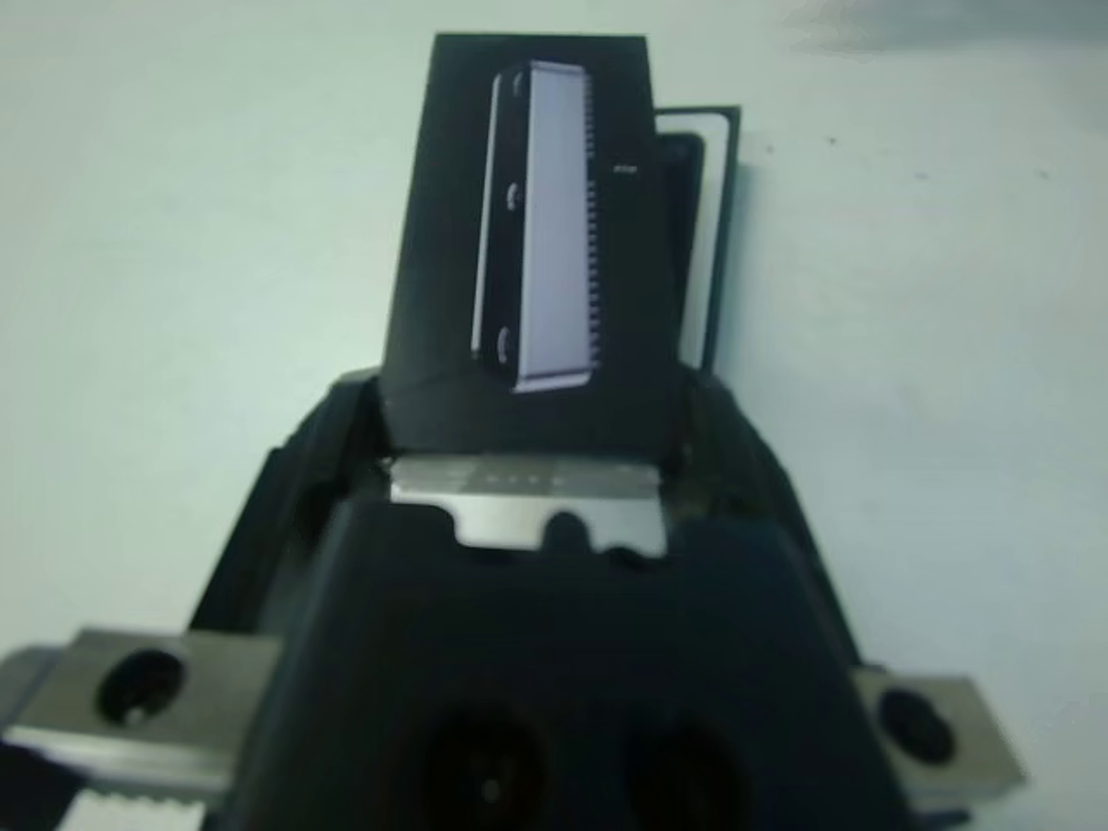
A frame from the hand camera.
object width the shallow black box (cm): 5.4
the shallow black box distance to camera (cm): 9.9
